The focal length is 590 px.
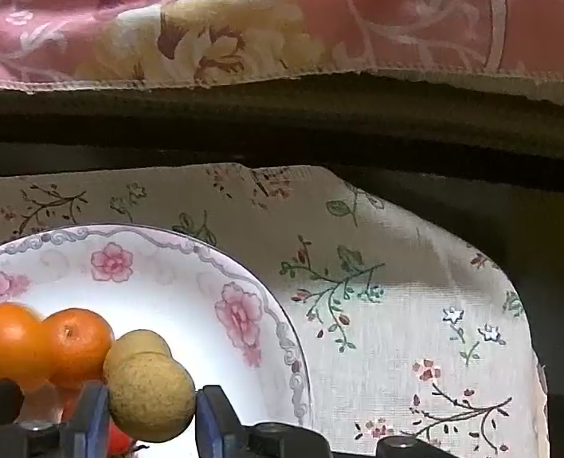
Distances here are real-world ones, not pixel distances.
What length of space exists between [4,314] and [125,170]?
0.315 ft

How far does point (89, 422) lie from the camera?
10.7 cm

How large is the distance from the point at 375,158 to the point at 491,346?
90mm

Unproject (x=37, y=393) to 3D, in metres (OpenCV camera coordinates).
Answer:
(-0.085, 0.059, 0.192)

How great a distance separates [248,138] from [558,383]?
8.78 inches

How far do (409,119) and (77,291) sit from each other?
16.0 cm

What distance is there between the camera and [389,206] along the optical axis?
0.241 metres

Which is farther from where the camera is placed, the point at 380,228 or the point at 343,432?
the point at 380,228

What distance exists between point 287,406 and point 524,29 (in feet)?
0.522

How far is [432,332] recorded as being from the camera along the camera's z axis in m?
0.235

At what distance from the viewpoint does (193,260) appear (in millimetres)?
230

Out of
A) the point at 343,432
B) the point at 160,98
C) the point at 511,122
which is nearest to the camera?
the point at 343,432

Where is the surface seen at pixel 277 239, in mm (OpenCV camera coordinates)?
(-2, 4, 258)

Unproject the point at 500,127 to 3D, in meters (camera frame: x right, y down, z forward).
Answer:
(0.095, -0.043, 0.241)

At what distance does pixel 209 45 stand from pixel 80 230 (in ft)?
0.318

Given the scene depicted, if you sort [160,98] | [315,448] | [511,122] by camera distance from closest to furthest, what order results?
[315,448], [511,122], [160,98]

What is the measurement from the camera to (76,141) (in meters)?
0.258

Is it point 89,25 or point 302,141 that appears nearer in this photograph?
point 89,25

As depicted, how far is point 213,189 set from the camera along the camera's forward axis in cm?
25.7

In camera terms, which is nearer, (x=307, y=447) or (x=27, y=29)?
(x=307, y=447)

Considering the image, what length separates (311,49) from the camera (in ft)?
0.706

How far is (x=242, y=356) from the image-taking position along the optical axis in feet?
0.696

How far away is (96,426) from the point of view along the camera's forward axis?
107 mm
